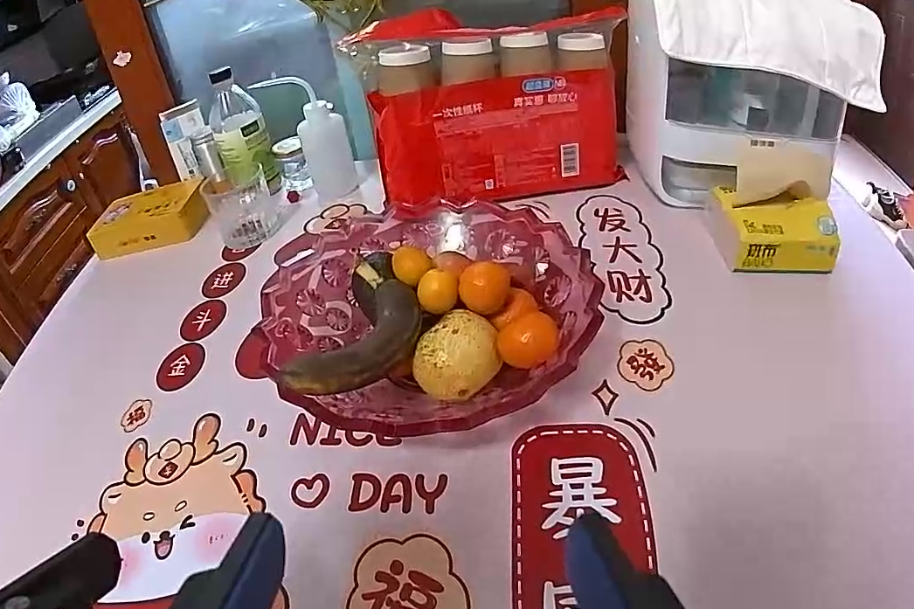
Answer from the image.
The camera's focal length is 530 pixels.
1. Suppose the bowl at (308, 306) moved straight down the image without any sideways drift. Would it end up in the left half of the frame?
yes
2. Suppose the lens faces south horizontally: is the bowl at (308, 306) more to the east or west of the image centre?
east
